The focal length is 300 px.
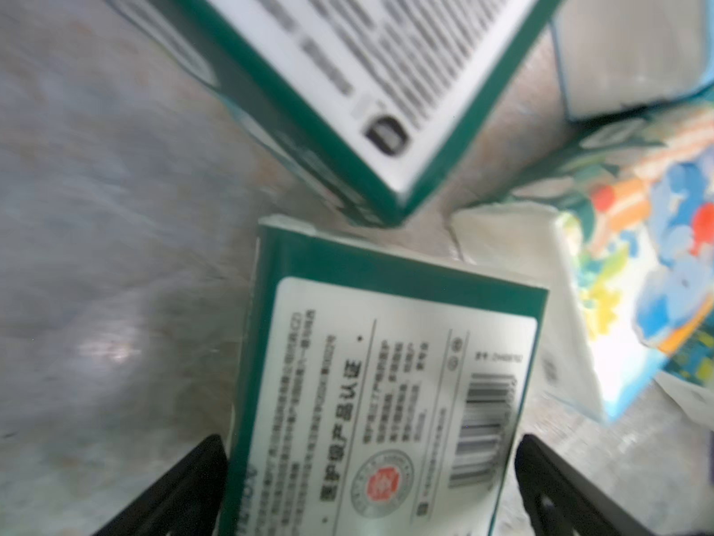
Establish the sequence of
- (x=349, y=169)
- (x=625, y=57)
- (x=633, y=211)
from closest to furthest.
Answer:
(x=349, y=169), (x=633, y=211), (x=625, y=57)

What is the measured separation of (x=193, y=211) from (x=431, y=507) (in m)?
0.11

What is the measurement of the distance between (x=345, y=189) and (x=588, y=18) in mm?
149

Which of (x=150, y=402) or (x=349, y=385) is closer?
(x=349, y=385)

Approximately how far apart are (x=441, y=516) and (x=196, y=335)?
96mm

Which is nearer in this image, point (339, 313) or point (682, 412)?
point (339, 313)

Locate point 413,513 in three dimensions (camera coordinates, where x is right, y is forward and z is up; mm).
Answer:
(15, 78, -61)

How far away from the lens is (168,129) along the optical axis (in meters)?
0.10

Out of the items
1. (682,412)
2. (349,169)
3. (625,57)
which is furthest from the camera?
(682,412)

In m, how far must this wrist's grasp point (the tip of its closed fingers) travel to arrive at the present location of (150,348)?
0.08

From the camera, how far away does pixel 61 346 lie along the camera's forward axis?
9.9 centimetres

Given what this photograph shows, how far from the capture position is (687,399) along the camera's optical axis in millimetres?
213

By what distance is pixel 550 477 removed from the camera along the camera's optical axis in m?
0.07

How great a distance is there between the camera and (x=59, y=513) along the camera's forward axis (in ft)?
0.34

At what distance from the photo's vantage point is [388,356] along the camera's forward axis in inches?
2.80

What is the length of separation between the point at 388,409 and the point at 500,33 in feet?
0.29

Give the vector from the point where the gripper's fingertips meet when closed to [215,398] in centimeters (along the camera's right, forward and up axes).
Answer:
(-5.9, 2.2, 0.6)

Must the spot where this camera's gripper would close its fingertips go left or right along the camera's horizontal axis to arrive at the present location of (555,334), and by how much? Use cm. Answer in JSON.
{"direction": "right", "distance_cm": 7.3}

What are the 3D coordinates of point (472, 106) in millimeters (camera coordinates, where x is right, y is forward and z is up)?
(27, 69, 35)

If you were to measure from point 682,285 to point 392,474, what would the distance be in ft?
0.43

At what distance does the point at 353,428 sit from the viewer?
0.233ft

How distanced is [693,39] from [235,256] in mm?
186

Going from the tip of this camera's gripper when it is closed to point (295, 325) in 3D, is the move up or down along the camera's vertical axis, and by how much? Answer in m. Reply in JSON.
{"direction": "up", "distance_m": 0.041}

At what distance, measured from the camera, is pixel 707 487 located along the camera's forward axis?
0.930 ft

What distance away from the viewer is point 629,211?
9.6 centimetres

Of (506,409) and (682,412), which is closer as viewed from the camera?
(506,409)

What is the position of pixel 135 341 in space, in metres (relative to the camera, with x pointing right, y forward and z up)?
(-0.075, 0.105, -0.023)
